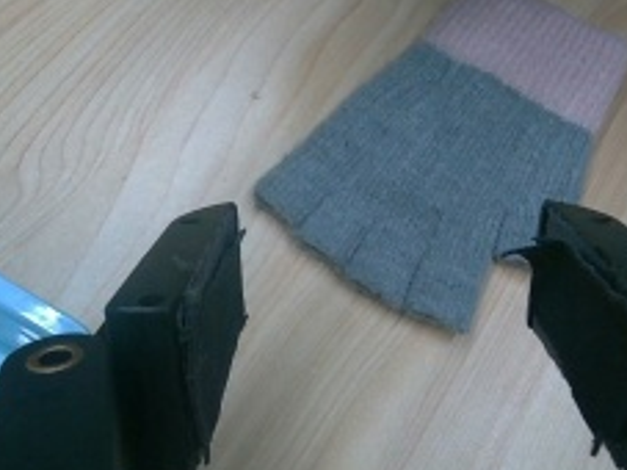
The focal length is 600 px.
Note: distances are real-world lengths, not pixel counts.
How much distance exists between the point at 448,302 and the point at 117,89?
15.3 cm

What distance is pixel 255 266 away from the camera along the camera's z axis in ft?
0.711

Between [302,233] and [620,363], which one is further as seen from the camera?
[302,233]

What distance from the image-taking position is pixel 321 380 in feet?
0.662

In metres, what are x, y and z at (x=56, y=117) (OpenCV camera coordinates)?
(-0.098, -0.045, 0.236)

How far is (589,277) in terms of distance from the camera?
3.40 inches

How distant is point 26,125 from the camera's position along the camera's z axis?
0.234 m

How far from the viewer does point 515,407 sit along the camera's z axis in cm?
20.3

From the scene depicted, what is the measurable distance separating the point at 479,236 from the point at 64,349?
0.585 feet

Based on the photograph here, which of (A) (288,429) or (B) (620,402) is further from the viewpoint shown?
(A) (288,429)

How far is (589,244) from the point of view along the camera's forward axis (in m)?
0.089

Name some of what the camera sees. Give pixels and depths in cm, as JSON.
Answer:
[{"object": "pink cuff", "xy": [539, 51], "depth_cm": 27.2}]

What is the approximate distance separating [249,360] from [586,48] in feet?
0.692

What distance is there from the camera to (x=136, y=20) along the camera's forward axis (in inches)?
10.21

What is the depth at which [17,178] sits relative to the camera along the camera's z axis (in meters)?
0.224

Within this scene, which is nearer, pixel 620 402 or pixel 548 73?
pixel 620 402

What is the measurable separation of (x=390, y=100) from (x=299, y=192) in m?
0.059

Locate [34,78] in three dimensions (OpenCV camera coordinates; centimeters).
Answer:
(-10.8, -6.1, 24.3)
